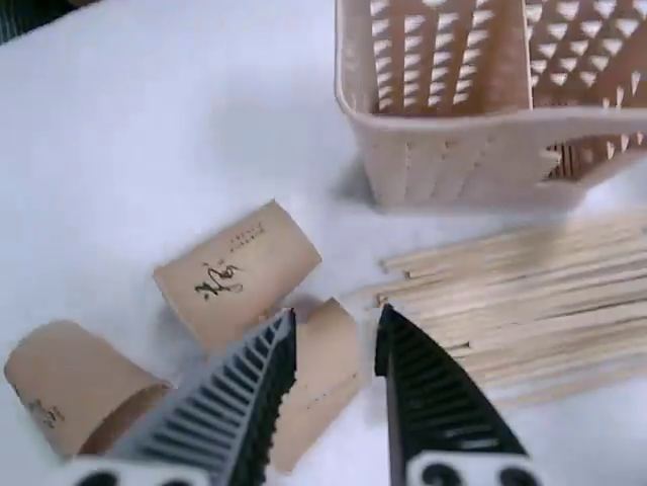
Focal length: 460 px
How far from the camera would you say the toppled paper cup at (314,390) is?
Roughly 9.7 inches.
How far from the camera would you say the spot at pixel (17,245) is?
Roughly 14.2 inches.
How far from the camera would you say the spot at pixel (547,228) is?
Roughly 11.6 inches.
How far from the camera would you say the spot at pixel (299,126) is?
Roughly 13.4 inches.
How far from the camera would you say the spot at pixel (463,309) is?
Roughly 11.6 inches.
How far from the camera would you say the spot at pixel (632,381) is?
Roughly 10.8 inches.
